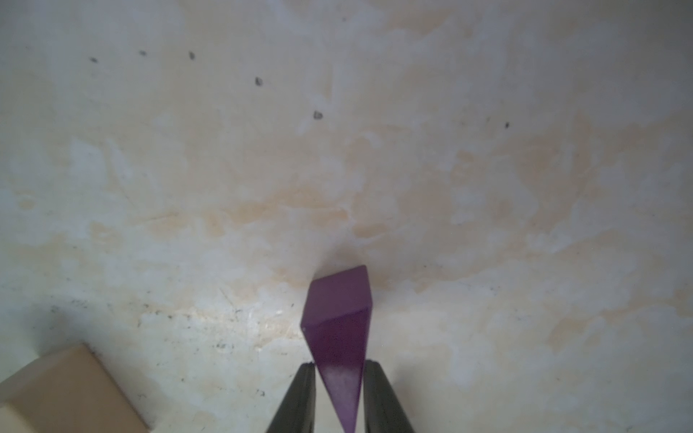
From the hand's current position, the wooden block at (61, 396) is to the left.
